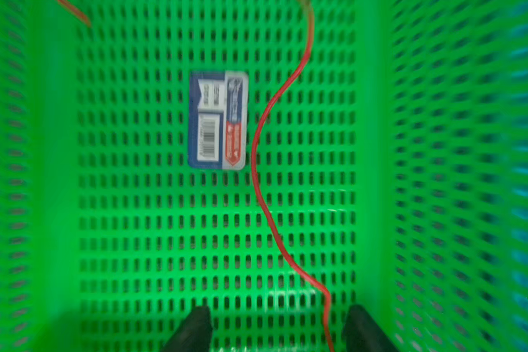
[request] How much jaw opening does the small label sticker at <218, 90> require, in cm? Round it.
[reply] 3
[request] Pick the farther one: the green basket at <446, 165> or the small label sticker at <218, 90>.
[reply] small label sticker
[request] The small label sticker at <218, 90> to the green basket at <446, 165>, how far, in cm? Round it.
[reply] 12
